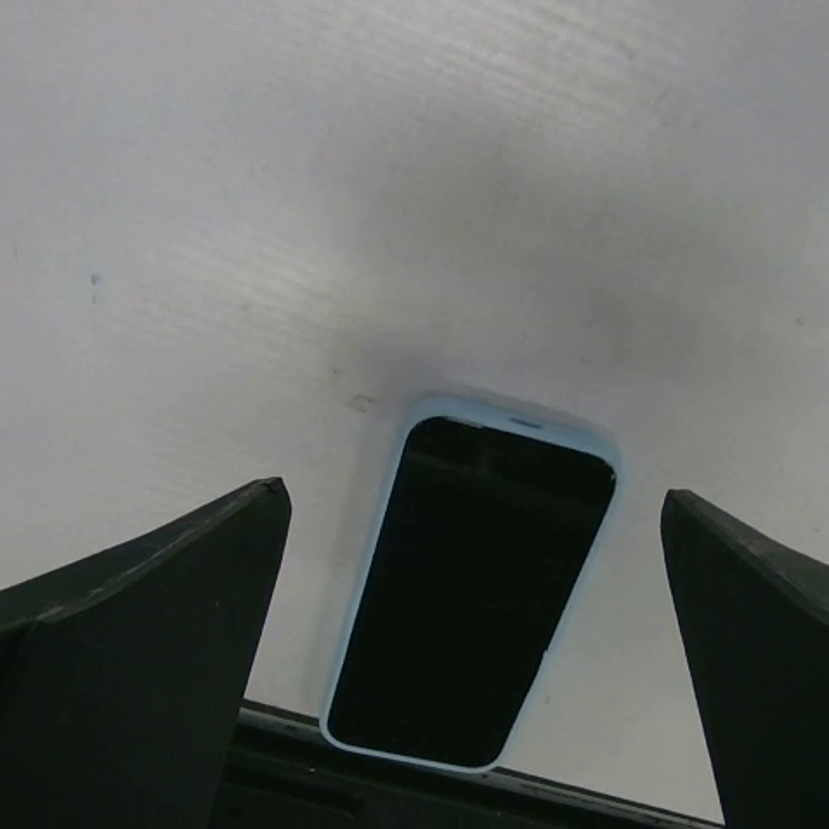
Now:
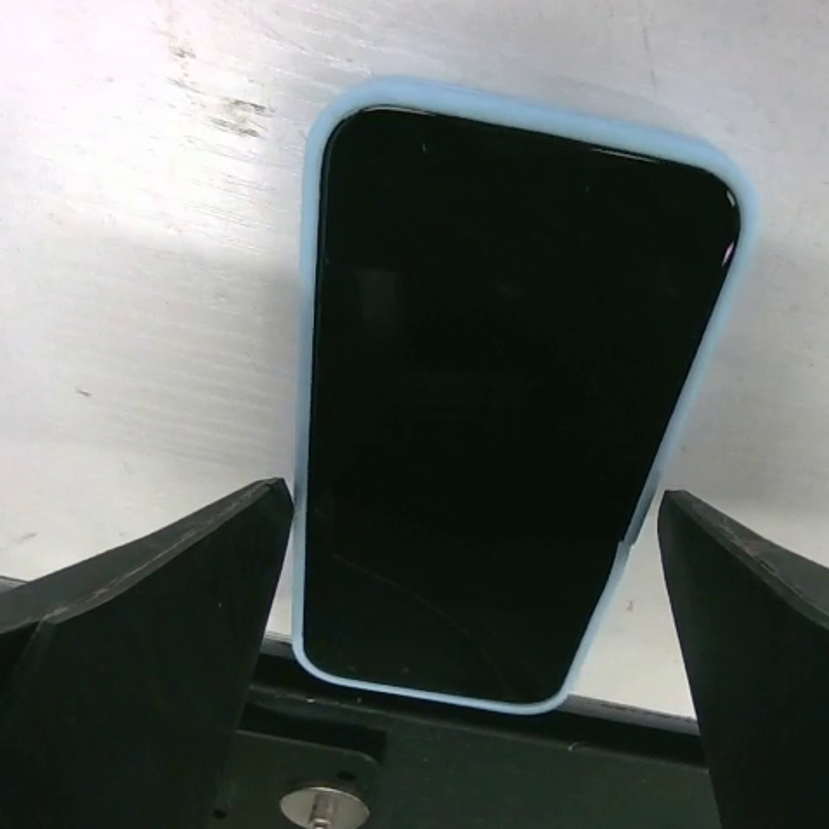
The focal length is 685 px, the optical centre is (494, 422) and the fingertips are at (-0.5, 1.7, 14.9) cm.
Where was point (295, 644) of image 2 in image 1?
[321, 720]
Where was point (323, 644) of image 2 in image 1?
[341, 721]
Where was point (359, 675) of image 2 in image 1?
[362, 743]
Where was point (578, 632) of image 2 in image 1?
[512, 714]
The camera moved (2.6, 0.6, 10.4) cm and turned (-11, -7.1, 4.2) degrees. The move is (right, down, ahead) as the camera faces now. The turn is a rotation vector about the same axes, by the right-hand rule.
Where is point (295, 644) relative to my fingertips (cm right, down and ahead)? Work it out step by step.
Same point in image 1: (321, 720)
Lens distortion: small
Without the rotation = (321, 720) rotated by (11, 7.1, -4.2) degrees = (433, 577)
Shift in x = 433 - 295 = 138 px
Pixels from centre = 433 - 494 = -61 px
Depth = (focal length * move right - pixels from centre * move ahead) / shift = (685 * 2.6 - (-61) * 10.4) / 138 = (1781 - (-634.4)) / 138 = 2415.4 / 138 = 17.5 cm
Right of the camera = (x - centre x) * depth / focal length = (295 - 494) * 17.5 / 685 = -5.1 cm
Down from the camera = (y - centre y) * depth / focal length = (644 - 422) * 17.5 / 685 = 5.7 cm
Offset = (right, down, depth) - fingertips = (-5.1, 5.7, 17.5) - (-0.5, 1.7, 14.9) = (-4.6, 4.0, 2.6) cm
Between the fingers? no
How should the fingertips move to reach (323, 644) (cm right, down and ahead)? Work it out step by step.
Same point in image 1: (341, 721)
Lens distortion: small
Without the rotation = (341, 721) rotated by (11, 7.1, -4.2) degrees = (451, 578)
Shift in x = 451 - 323 = 128 px
Pixels from centre = 451 - 494 = -43 px
Depth = (focal length * move right - pixels from centre * move ahead) / shift = (685 * 2.6 - (-43) * 10.4) / 128 = (1781 - (-447.2)) / 128 = 2228.2 / 128 = 17.4 cm
Right of the camera = (x - centre x) * depth / focal length = (323 - 494) * 17.4 / 685 = -4.3 cm
Down from the camera = (y - centre y) * depth / focal length = (644 - 422) * 17.4 / 685 = 5.6 cm
Offset = (right, down, depth) - fingertips = (-4.3, 5.6, 17.4) - (-0.5, 1.7, 14.9) = (-3.8, 3.9, 2.5) cm
Between the fingers? no
